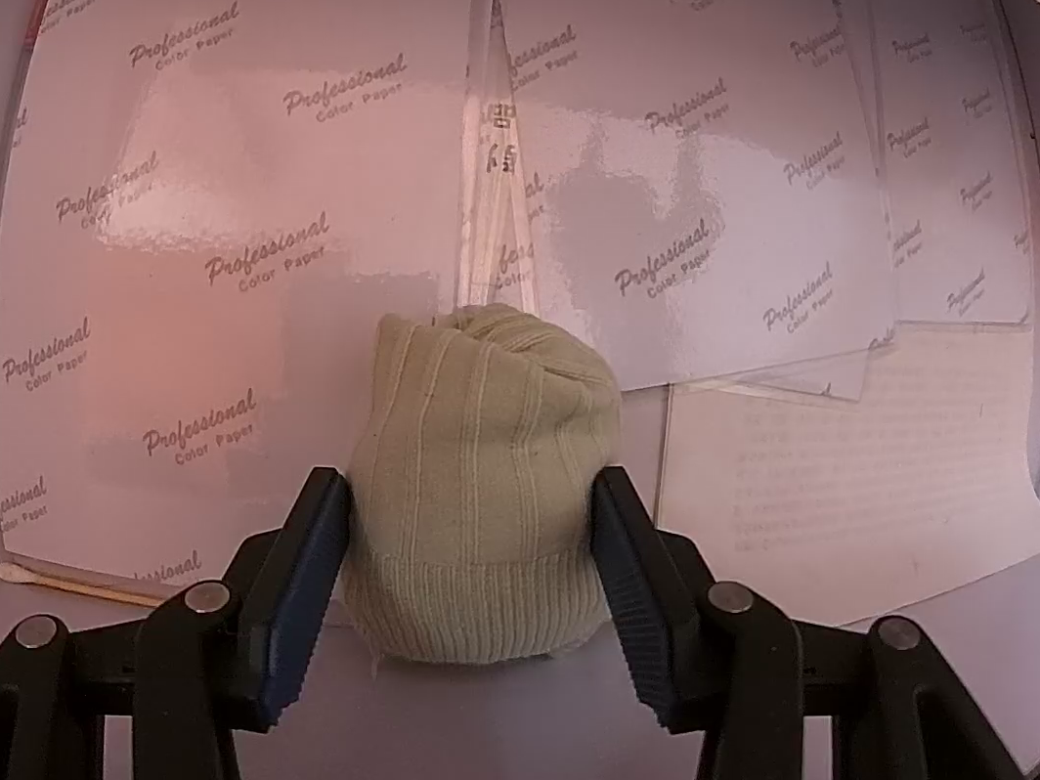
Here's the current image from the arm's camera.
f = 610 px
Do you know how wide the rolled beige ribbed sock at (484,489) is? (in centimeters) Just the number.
4.7
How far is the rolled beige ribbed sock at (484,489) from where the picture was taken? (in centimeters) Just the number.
10.7
